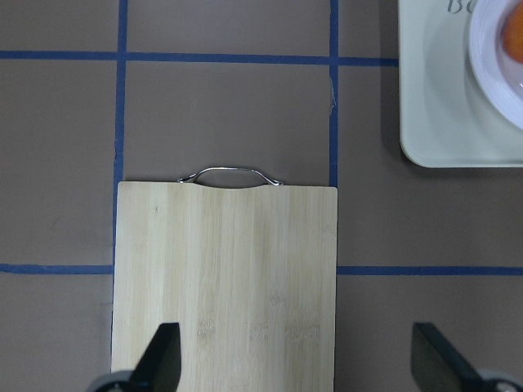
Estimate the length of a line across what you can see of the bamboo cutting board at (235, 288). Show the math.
True size ≈ 24.1 cm
Opposite edges: (114, 285), (334, 291)
Size in the image = √((334 - 114)² + (291 - 285)²) = 220 px
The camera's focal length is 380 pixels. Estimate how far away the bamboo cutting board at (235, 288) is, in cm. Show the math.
Depth = focal length × true size / size in the image = 380 × 24.1 / 220 = 41.6 cm
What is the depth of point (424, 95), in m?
0.432
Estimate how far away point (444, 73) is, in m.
0.433
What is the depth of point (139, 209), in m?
0.416
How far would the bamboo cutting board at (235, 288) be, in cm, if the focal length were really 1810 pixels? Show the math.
Depth = focal length × true size / size in the image = 1810 × 24.1 / 220 = 198.3 cm
